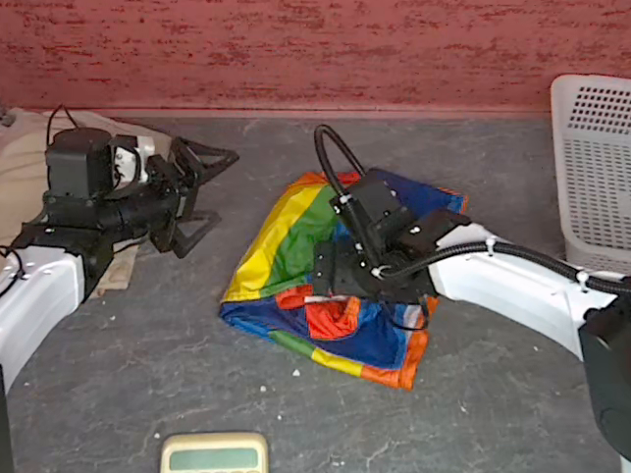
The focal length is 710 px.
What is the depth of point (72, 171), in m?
0.691
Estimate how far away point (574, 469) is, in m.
0.867
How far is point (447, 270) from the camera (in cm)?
66.0
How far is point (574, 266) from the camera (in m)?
0.576
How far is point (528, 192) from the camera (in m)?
1.147
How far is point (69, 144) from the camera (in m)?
0.702
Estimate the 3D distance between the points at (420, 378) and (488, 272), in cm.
35.1
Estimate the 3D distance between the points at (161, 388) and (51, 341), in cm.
17.0
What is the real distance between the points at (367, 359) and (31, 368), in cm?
44.1
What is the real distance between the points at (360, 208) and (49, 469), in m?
0.496
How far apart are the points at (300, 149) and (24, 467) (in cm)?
63.1
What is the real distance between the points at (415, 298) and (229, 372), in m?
0.265
